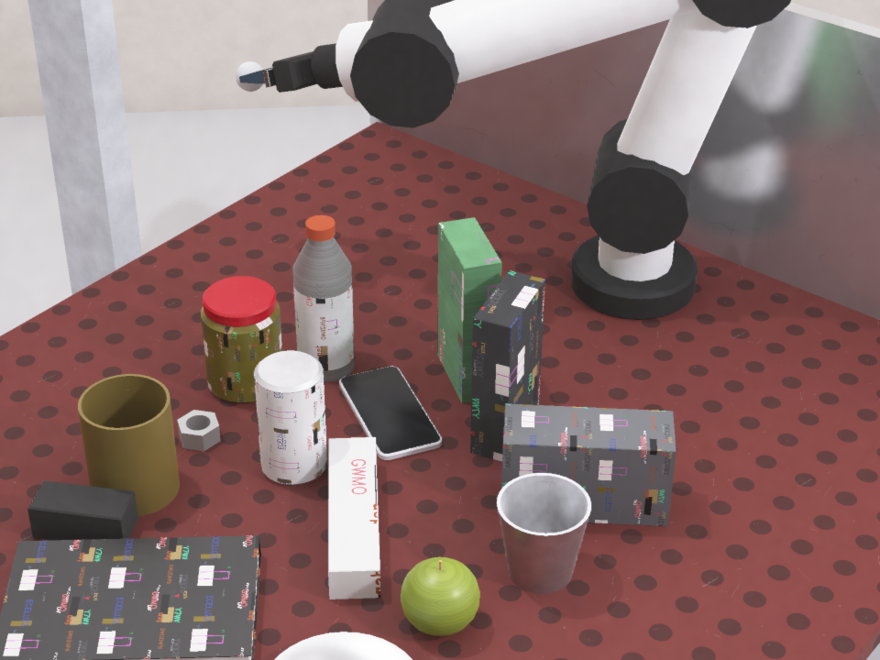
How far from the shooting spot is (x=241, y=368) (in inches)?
67.04

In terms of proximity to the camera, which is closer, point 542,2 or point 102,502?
point 102,502

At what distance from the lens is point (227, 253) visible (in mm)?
1974

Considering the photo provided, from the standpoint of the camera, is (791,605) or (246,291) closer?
(791,605)

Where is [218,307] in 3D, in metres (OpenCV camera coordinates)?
(-0.225, -0.023, 1.681)

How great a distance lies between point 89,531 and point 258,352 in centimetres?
26.4

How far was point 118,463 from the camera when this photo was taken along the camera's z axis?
1.552m

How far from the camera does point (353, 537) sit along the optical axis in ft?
4.977

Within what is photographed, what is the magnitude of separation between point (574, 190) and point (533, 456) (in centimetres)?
61.0

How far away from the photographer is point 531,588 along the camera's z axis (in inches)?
59.31

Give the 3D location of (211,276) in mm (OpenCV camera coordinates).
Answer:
(-267, -63, 1934)

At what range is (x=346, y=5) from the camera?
12.432ft

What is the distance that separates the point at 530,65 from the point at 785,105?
34.8 centimetres

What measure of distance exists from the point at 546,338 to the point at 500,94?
1.288ft

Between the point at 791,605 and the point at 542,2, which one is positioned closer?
the point at 791,605

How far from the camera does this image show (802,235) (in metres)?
1.881

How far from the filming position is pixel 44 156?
12.238ft

